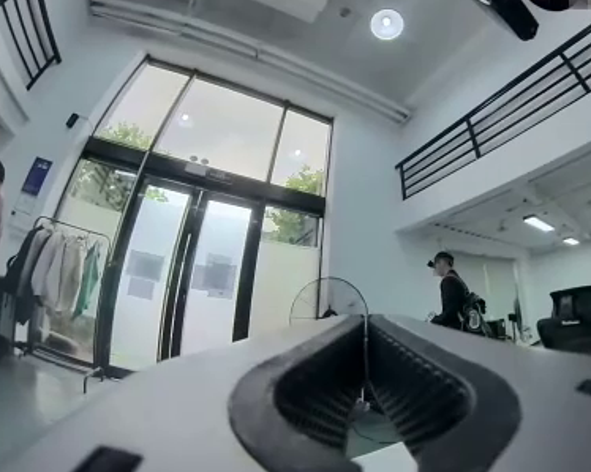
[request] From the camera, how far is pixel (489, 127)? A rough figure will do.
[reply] 2.25 m.
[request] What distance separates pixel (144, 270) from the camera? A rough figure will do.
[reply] 2.91 m.
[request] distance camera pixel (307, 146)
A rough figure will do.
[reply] 4.01 m.
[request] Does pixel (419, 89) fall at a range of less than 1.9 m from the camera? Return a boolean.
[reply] False
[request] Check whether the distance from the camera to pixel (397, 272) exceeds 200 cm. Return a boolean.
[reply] True
